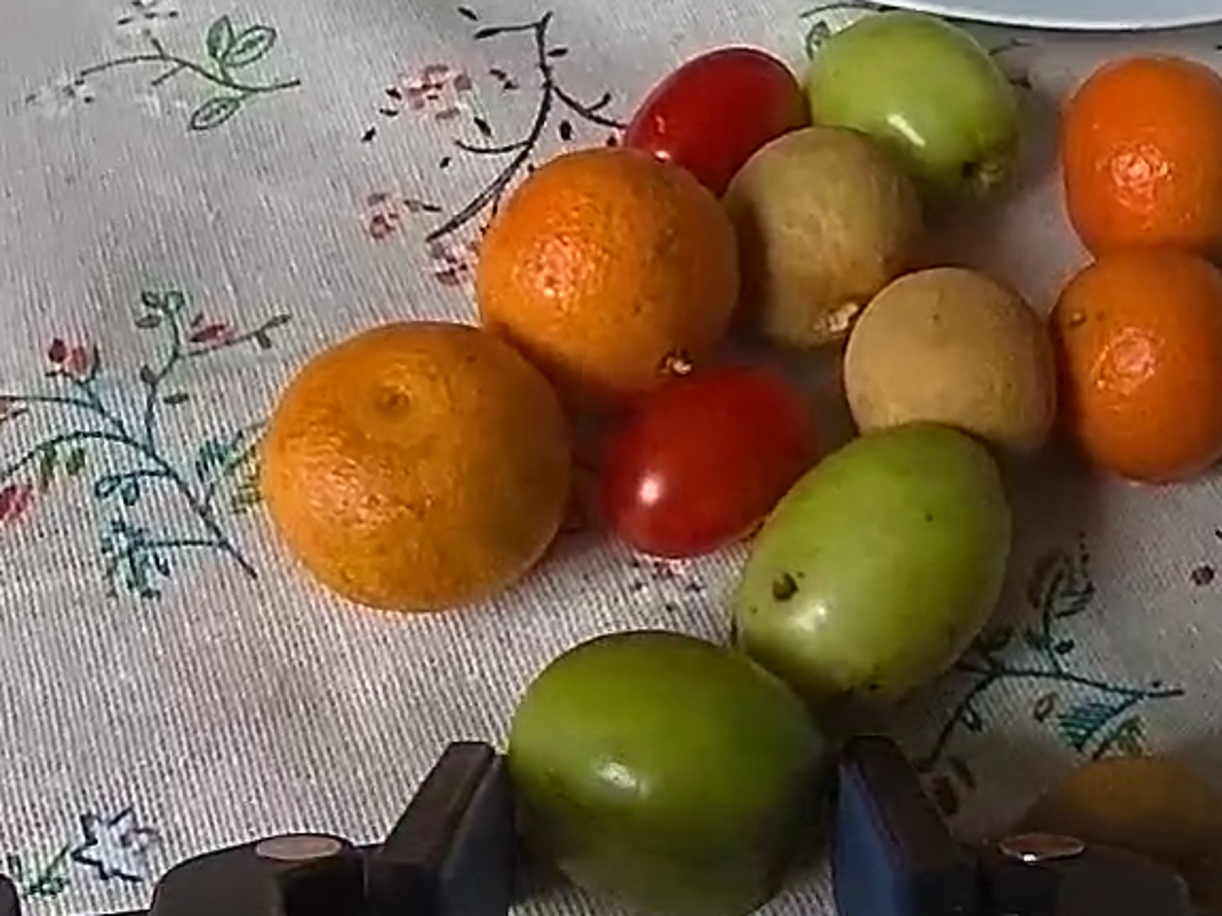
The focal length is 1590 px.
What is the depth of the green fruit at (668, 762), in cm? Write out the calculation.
True size ≈ 2.7 cm
Edges: (627, 910), (703, 642)
Apparent size = √((703 - 627)² + (910 - 642)²) = 279 px
Depth = focal length · true size / apparent size = 1590 · 2.7 / 279 = 15.4 cm
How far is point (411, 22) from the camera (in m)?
0.238
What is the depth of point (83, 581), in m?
0.181
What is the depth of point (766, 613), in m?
0.167
